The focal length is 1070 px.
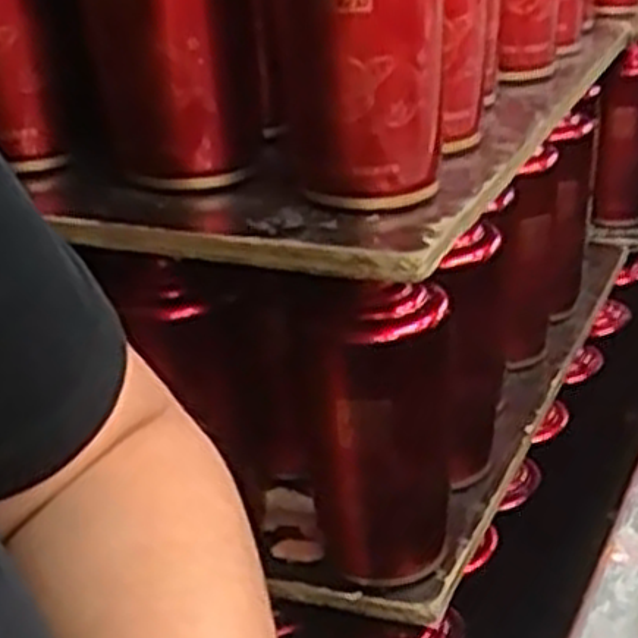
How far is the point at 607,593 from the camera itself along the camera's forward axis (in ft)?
1.129

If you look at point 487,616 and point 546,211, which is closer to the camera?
point 546,211

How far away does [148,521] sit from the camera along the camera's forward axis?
31.4 cm

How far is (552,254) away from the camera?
80.5cm

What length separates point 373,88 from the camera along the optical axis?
1.692ft

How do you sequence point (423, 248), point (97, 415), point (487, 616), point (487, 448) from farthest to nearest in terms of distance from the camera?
point (487, 616) → point (487, 448) → point (423, 248) → point (97, 415)

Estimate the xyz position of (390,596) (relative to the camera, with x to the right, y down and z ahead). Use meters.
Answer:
(0.040, 0.158, 0.598)

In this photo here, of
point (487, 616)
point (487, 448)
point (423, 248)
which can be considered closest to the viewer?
point (423, 248)

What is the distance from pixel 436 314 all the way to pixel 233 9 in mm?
178

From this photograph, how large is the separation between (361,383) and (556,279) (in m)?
0.336

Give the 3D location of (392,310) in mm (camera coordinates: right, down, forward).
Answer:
(38, -4, 544)

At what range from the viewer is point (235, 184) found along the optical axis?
0.586 meters

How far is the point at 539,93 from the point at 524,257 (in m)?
0.111

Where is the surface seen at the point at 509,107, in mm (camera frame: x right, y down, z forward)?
(129, -141, 730)

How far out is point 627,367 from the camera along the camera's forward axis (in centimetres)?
110.8

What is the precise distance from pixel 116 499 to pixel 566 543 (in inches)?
26.28

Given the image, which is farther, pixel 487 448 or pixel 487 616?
pixel 487 616

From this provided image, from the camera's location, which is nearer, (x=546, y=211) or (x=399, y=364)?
(x=399, y=364)

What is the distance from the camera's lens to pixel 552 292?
825 millimetres

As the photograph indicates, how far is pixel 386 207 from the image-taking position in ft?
1.814

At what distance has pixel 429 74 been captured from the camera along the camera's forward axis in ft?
1.700

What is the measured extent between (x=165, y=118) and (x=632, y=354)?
2.264ft

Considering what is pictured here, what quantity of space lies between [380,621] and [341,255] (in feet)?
0.743
